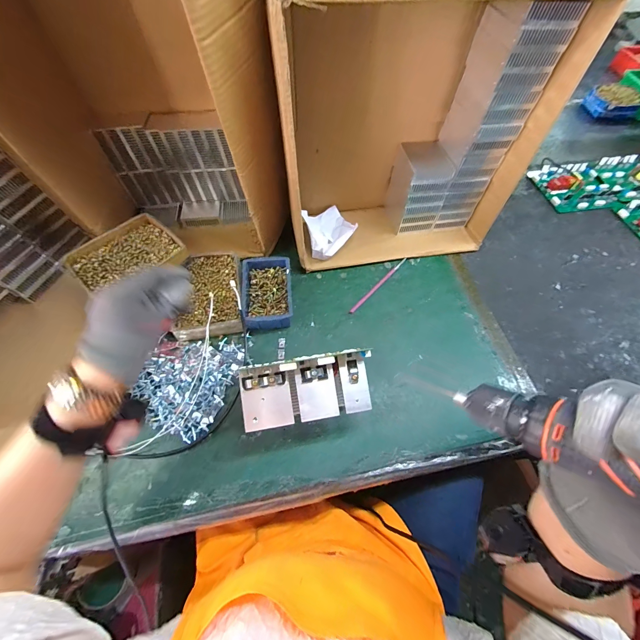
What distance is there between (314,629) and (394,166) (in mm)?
738

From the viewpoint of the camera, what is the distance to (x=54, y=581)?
1.396ft

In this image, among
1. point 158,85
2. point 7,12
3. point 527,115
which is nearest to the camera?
point 7,12

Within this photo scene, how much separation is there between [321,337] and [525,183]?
0.72 meters

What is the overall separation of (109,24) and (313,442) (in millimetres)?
741

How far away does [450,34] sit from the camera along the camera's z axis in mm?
471

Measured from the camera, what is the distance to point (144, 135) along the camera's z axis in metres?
0.57

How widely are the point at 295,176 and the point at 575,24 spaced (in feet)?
1.42

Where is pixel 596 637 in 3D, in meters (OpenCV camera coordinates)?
(0.217, 0.250, 0.235)

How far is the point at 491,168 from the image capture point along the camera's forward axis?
58.9 cm

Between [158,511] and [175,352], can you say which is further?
[175,352]

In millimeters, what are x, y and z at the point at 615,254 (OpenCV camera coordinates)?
(703, -156, 712)

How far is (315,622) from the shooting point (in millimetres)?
237

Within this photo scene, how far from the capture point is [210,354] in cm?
54.9

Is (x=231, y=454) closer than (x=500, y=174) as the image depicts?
Yes

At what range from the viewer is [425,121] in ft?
1.91

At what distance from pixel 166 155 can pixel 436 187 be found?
1.796 feet

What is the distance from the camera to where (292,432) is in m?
0.50

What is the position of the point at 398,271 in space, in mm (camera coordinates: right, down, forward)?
(173, -108, 661)

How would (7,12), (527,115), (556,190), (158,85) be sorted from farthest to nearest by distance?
(556,190)
(158,85)
(527,115)
(7,12)

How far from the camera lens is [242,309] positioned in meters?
0.54

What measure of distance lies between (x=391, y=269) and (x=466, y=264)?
7.01 inches
